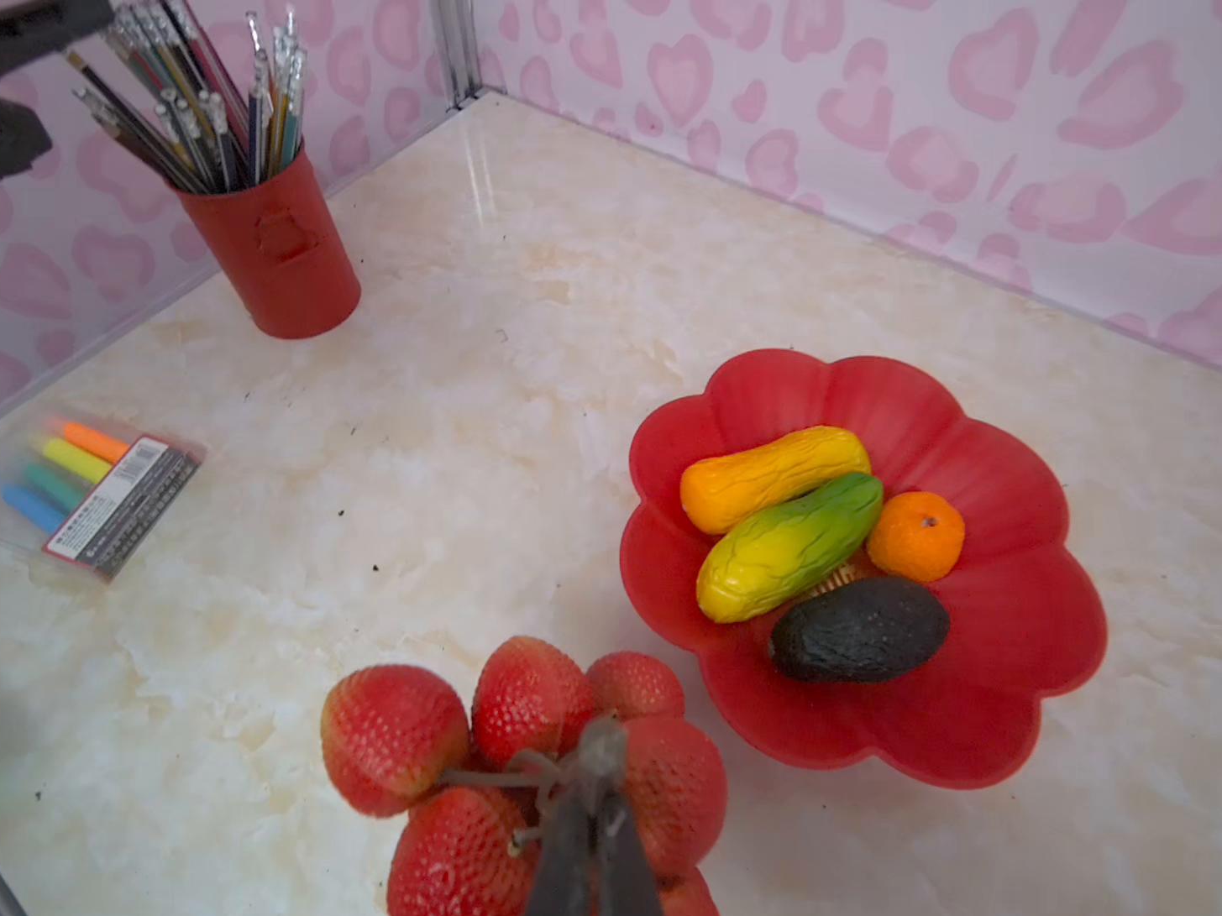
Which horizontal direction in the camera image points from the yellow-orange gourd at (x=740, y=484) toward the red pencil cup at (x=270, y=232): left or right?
Left
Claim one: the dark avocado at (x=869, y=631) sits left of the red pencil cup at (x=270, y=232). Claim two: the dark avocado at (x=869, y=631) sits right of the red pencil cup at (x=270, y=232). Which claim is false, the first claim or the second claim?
The first claim
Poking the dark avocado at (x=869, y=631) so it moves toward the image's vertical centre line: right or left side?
Right
